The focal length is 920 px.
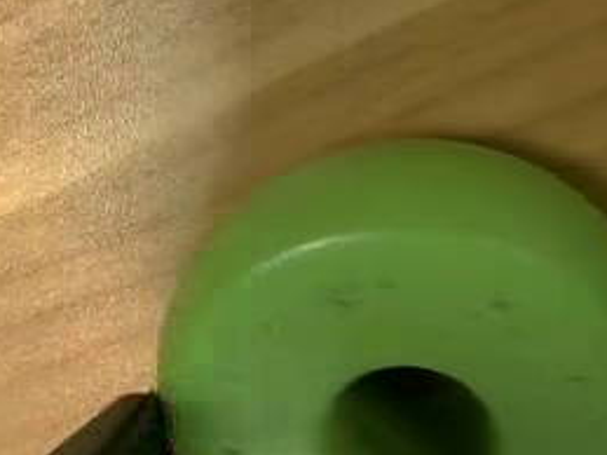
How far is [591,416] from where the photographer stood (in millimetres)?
87

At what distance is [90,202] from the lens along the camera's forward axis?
107mm

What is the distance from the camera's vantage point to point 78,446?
8.6 cm

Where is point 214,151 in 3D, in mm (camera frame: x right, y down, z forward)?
(-9, -8, 101)

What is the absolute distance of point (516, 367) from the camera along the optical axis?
86mm

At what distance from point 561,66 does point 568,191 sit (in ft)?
0.04

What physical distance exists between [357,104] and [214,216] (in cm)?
2.1

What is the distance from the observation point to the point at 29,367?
119mm

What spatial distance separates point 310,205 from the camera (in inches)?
3.44

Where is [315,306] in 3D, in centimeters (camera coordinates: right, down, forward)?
(0.1, 0.7, 8.7)

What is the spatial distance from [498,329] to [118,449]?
0.04 m

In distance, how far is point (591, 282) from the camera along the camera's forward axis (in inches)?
3.28

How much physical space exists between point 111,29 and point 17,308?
0.126ft

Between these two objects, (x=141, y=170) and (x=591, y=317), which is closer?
(x=591, y=317)

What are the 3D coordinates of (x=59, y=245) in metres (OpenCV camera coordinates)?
(-0.028, 0.002, 0.110)

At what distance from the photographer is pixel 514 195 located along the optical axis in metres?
0.09

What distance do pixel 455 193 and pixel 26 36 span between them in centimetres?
4.8

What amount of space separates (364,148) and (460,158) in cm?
1.0

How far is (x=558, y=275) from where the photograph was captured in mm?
82
